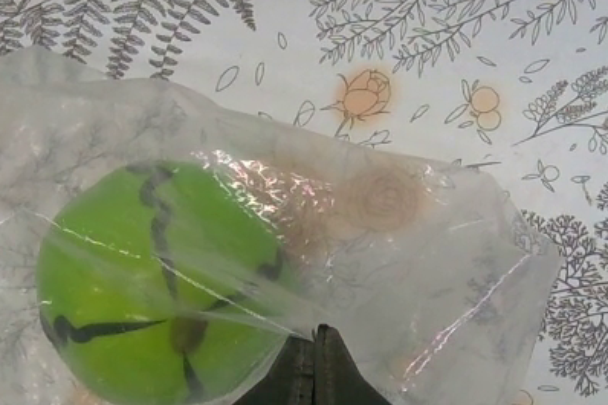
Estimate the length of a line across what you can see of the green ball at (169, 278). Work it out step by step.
True size ≈ 7.4 cm
Endpoints: (72, 370), (247, 205)
Size in the image = sqrt((247 - 72)^2 + (370 - 205)^2) = 241 px
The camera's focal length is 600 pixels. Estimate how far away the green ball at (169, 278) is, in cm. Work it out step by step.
Depth = focal length * true size / size in the image = 600 * 7.4 / 241 = 18.4 cm
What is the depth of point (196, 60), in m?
0.239
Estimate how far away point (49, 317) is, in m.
0.183
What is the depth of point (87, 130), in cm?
24.8
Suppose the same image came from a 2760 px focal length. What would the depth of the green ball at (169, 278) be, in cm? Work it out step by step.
Depth = focal length * true size / size in the image = 2760 * 7.4 / 241 = 84.7 cm
